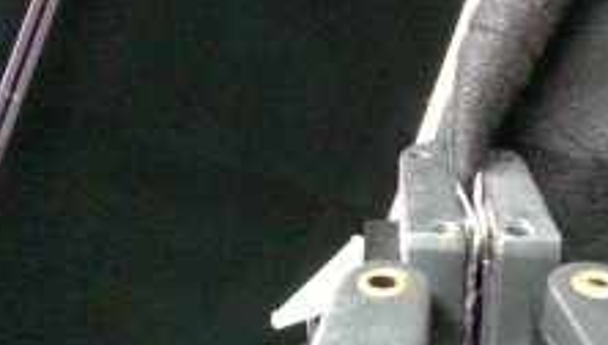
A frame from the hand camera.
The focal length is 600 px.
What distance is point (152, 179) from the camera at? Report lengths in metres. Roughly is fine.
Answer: Looks like 1.21 m.
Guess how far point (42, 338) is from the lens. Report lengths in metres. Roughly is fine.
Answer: Maybe 1.24 m.
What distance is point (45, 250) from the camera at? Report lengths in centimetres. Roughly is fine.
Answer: 119 cm.
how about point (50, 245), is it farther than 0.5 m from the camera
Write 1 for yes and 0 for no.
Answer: 1
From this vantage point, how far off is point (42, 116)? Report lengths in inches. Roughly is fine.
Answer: 44 in or so.
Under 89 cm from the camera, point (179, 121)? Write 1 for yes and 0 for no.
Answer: 0
